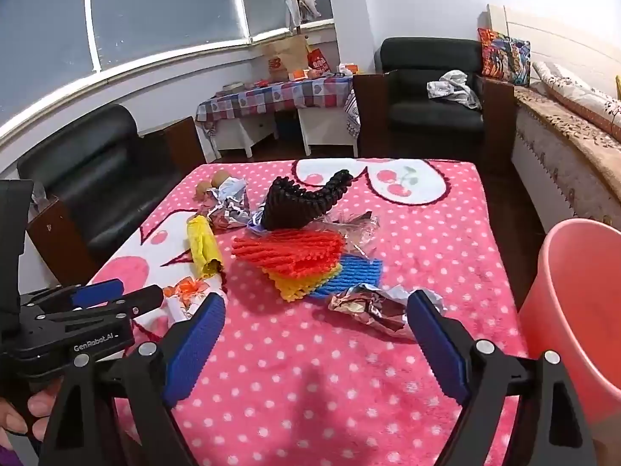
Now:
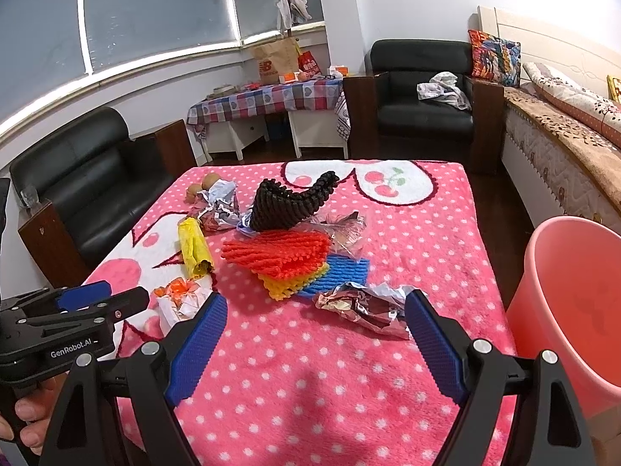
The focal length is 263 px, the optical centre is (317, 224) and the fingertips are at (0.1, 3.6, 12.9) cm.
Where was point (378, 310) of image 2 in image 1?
[391, 313]
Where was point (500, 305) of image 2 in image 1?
[513, 309]
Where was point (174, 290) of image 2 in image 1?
[183, 290]
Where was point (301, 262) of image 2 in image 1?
[314, 262]
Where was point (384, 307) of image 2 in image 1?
[398, 310]
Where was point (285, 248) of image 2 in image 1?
[298, 247]
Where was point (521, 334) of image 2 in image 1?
[533, 339]
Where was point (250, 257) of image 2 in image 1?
[262, 254]
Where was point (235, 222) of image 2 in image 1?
[246, 220]
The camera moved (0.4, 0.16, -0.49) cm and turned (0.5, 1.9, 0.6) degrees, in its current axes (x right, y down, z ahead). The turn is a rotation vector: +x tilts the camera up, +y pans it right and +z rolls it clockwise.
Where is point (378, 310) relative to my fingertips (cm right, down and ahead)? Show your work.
In image 1: (391, 313)
Lens distortion: small
Corrected for the turn = (391, 313) rotated by (-0.5, -1.9, -0.6) degrees = (383, 314)
Shift in x = 383 − 378 = 5 px, too small to triangulate
Depth ≈ 18.6 cm
Right of the camera ≈ 4.5 cm
Down from the camera ≈ 6.5 cm
Offset = (right, down, depth) − fingertips = (4.5, 6.5, 18.6) − (0.1, 3.6, 12.9) = (4.4, 2.9, 5.7) cm
Between the fingers? no
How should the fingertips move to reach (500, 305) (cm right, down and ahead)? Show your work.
In image 1: (513, 309)
Lens distortion: too large to triangulate
Depth ≈ 17.3 cm
Right of the camera ≈ 15.3 cm
Down from the camera ≈ 6.8 cm
Offset = (right, down, depth) − fingertips = (15.3, 6.8, 17.3) − (0.1, 3.6, 12.9) = (15.2, 3.2, 4.4) cm
Between the fingers? no
